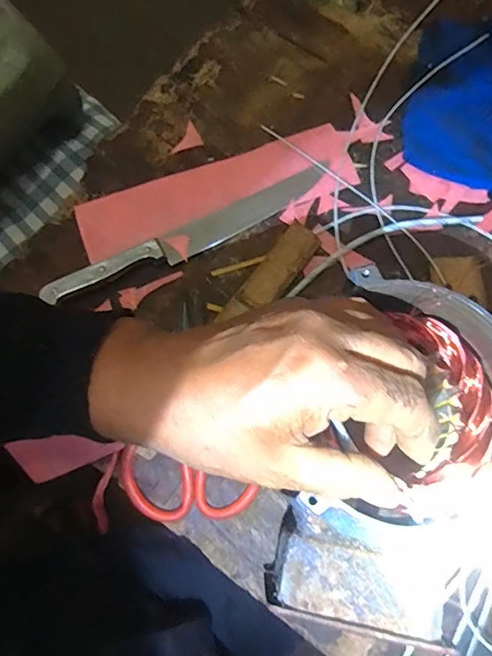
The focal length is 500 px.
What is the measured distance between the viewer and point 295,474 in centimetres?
22.3

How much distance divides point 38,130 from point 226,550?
573mm

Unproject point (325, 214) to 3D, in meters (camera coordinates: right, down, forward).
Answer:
(0.077, -0.109, 0.479)

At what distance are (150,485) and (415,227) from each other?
330mm

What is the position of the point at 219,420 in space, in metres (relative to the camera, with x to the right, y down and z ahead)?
(-0.011, 0.039, 0.209)

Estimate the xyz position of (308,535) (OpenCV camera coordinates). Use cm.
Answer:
(3.6, 12.1, 29.1)

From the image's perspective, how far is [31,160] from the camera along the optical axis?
69.7 cm

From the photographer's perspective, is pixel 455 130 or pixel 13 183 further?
pixel 13 183

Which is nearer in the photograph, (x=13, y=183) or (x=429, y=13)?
(x=429, y=13)

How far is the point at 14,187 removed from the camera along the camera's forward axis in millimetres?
687

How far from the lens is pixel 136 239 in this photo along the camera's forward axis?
1.522ft

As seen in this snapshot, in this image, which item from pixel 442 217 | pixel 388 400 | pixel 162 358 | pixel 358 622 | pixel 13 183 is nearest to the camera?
pixel 388 400

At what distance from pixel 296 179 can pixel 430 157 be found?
13.4cm

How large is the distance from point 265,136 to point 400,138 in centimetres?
13.4

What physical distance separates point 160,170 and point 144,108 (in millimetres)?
75

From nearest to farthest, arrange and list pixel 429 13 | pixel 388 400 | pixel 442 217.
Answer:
1. pixel 388 400
2. pixel 442 217
3. pixel 429 13

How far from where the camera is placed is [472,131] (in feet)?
1.625

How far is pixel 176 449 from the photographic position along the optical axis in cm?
22.1

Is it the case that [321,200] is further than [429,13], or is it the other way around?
[429,13]

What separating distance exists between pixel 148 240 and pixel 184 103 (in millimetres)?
163

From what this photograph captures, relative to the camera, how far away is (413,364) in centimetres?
23.0

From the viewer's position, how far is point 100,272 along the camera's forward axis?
0.446 meters

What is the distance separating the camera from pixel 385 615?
0.274 m
